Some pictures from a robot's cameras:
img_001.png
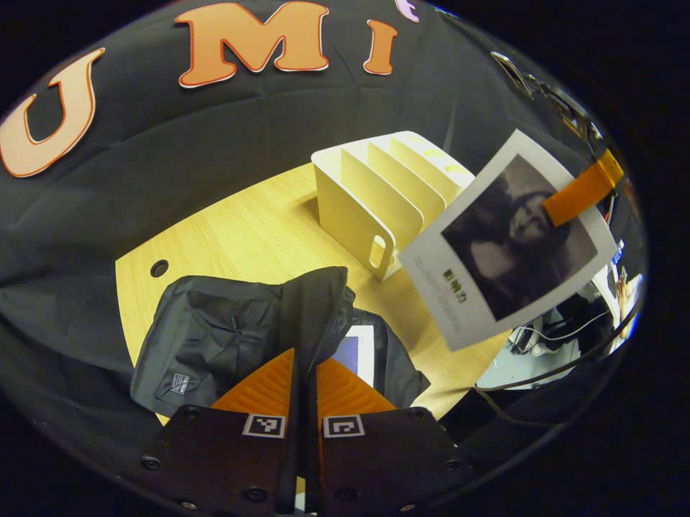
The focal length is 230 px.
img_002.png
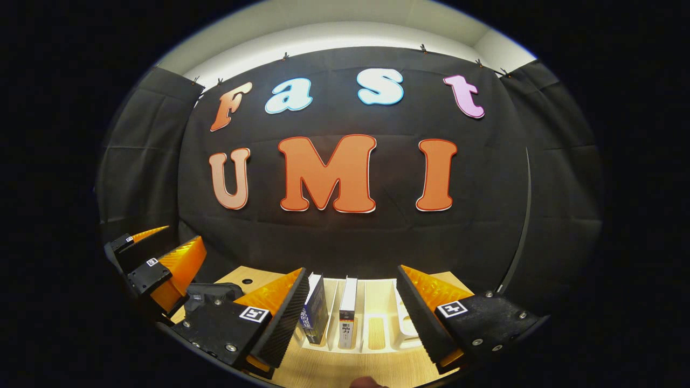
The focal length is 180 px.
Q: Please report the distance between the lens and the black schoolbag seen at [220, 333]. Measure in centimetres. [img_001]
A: 27.8 centimetres
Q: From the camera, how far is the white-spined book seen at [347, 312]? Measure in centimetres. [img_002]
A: 25.9 centimetres
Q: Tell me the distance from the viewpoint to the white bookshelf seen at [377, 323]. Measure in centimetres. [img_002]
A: 40.2 centimetres
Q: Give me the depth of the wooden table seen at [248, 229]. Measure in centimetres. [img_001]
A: 52.5 centimetres
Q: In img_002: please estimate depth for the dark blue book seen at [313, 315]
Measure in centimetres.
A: 30.2 centimetres
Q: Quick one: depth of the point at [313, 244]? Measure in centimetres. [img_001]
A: 51.0 centimetres
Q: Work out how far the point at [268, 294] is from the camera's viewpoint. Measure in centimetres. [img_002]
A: 9.6 centimetres
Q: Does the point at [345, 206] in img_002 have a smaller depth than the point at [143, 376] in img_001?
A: no
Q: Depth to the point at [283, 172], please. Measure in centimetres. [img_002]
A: 61.3 centimetres
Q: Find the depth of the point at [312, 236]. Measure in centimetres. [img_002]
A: 66.2 centimetres
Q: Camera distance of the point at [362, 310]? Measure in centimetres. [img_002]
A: 45.7 centimetres
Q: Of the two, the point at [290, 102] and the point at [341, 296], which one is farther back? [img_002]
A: the point at [290, 102]
